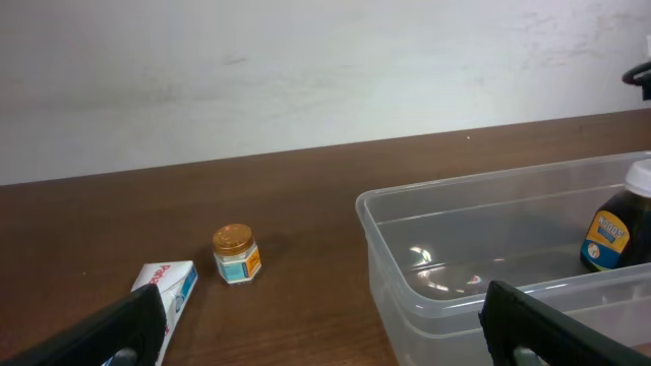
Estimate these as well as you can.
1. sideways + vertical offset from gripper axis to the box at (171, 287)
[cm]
Left 13.6 centimeters, down 13.6 centimeters
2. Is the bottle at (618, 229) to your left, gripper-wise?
No
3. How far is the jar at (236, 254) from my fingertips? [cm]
Approx. 24.2 centimeters
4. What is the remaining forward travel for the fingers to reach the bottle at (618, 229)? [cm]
Approx. 16.8 centimeters
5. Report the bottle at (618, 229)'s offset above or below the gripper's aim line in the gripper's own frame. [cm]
Down 8.9 centimeters
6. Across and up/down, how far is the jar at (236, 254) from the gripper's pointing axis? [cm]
Left 8.7 centimeters, down 12.9 centimeters
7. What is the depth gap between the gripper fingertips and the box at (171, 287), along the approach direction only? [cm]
Approx. 14.8 centimeters
